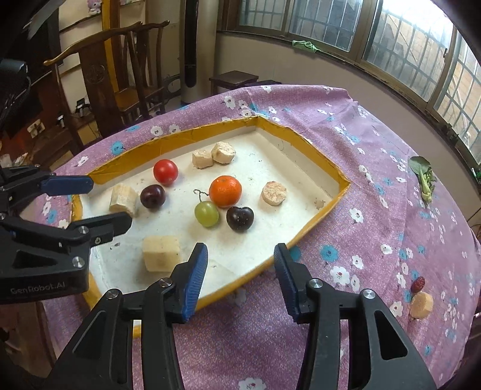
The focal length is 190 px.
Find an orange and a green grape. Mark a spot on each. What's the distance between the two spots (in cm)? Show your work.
Orange: at (226, 188), depth ~ 19.0 cm
Green grape: at (206, 211), depth ~ 18.1 cm
Gap in the image plane ~ 3.0 cm
Depth gap = 19.0 - 18.1 = 0.9 cm
Distance = sqrt(gap in the image plane**2 + depth gap**2) = sqrt(3.0**2 + 0.9**2) = 3.1 cm
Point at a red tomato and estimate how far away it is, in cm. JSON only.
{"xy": [166, 172], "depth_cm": 20.1}
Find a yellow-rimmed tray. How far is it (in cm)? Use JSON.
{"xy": [271, 151], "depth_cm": 27.5}
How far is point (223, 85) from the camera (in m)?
1.203
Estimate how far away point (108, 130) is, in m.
0.671
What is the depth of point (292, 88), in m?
0.367
